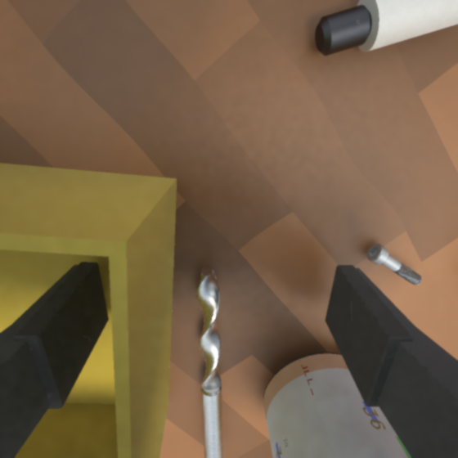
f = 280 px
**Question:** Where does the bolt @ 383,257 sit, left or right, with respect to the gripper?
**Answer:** Right, no doubt.

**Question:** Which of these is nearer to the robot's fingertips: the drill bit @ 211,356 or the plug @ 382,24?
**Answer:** That's the drill bit.

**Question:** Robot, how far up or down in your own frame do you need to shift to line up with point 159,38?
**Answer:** Go 8.4 cm up.

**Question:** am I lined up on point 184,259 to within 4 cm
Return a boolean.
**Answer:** True

